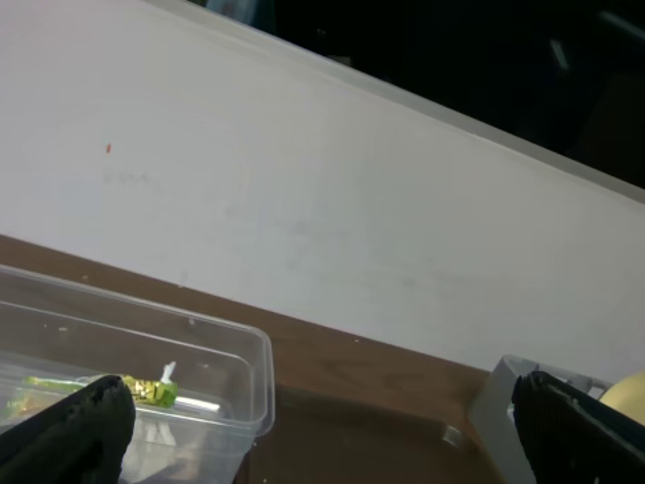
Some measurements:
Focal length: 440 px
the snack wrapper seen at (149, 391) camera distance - 0.374 m.
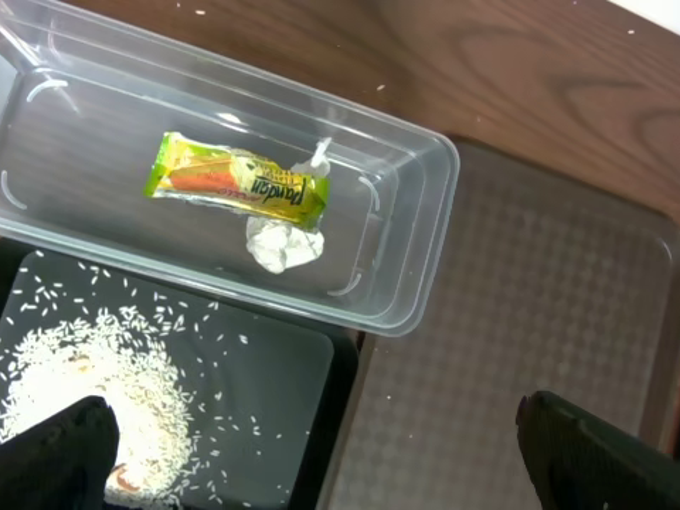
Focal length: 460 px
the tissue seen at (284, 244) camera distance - 0.338 m.
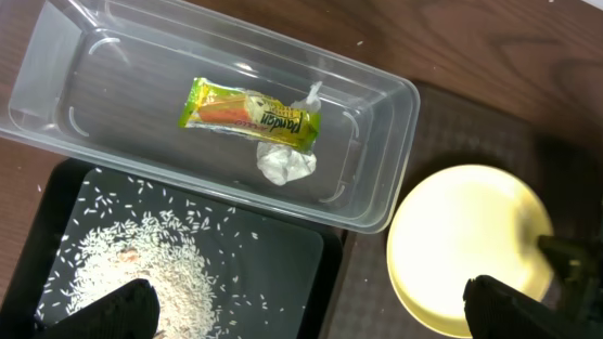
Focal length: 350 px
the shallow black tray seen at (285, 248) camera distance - 0.373 m.
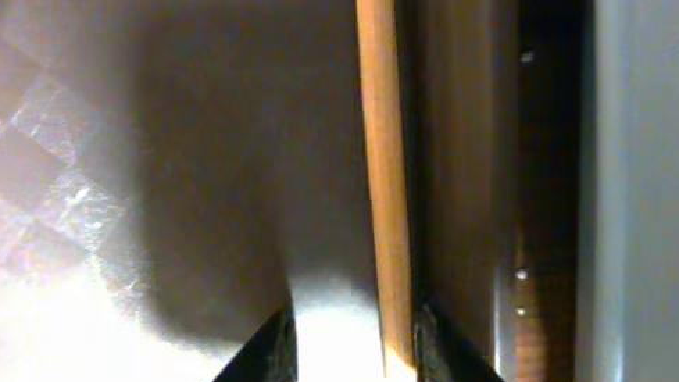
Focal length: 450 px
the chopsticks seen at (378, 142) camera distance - 0.087 m.
